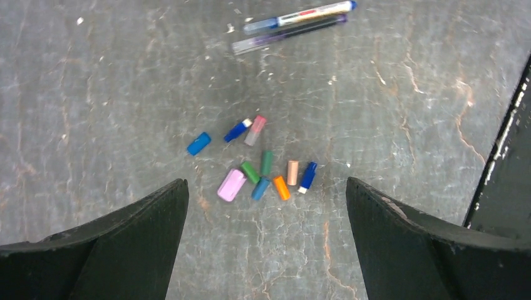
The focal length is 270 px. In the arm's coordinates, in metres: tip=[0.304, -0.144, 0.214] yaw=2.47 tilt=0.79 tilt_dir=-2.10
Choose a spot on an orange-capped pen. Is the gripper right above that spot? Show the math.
Orange-capped pen: pixel (279, 181)
Spot straight below the gripper: (289, 148)
Error right in the picture ≈ -0.012 m
Error up in the picture ≈ -0.041 m
Picture right, in the arm's axes = (cos(yaw), sin(yaw)) = (cos(2.47), sin(2.47)) = (-0.783, 0.622)
Picture up, in the arm's axes = (-sin(yaw), cos(yaw)) = (-0.622, -0.783)
Move = error right × picture right + error up × picture up = -0.012 × (-0.783, 0.622) + (-0.041) × (-0.622, -0.783) = (0.035, 0.025) m
Target = tip + move = (0.304, -0.144) + (0.035, 0.025) = (0.339, -0.119) m
Distance to move = √(0.035² + 0.025²) = 0.043 m
Lined up (within 0.02 m)? 0.043 ≥ 0.02, so no
